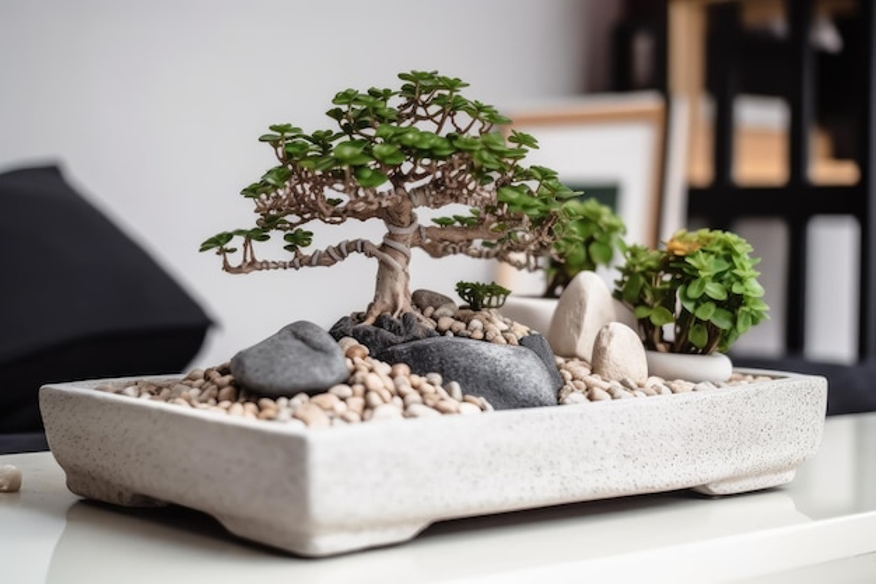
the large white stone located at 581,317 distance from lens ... 46.0 inches
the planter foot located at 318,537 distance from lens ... 35.1 inches
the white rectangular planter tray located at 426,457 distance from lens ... 35.4 inches
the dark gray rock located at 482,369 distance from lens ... 39.2 inches
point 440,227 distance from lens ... 43.4 inches
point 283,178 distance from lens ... 39.9 inches
